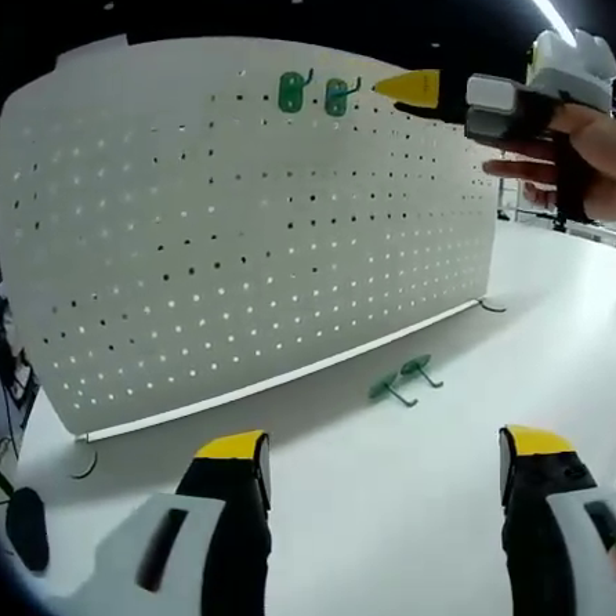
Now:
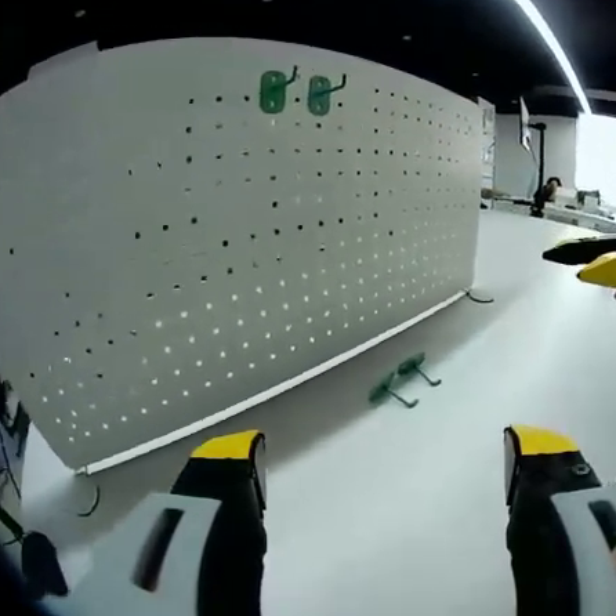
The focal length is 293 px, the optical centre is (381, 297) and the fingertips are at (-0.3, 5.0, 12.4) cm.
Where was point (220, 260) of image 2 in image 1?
[233, 249]
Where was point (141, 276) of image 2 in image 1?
[155, 259]
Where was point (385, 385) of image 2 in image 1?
[387, 383]
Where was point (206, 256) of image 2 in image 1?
[220, 244]
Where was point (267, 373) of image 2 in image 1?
[273, 362]
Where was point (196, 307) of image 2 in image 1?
[208, 291]
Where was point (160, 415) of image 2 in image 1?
[165, 391]
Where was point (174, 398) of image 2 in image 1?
[180, 376]
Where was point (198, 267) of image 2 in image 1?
[211, 254]
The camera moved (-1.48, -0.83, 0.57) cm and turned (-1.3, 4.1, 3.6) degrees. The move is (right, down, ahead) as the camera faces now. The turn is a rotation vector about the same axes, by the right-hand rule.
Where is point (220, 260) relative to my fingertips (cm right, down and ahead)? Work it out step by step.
In image 1: (233, 249)
Lens distortion: too large to triangulate
Depth: about 22.7 cm
Right of the camera: about -14.1 cm
Down from the camera: about -3.2 cm
Offset = (right, down, depth) - fingertips = (-14.1, -3.2, 22.7) - (-0.3, 5.0, 12.4) = (-13.8, -8.2, 10.3) cm
Between the fingers? no
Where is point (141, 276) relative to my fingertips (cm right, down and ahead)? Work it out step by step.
In image 1: (155, 259)
Lens distortion: too large to triangulate
Depth: about 17.8 cm
Right of the camera: about -19.5 cm
Down from the camera: about -1.6 cm
Offset = (right, down, depth) - fingertips = (-19.5, -1.6, 17.8) - (-0.3, 5.0, 12.4) = (-19.2, -6.6, 5.4) cm
Between the fingers? no
